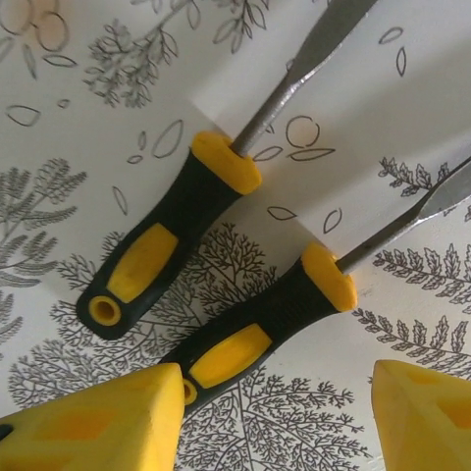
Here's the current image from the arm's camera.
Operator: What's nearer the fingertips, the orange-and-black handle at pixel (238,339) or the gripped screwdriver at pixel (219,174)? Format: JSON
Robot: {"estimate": "orange-and-black handle"}
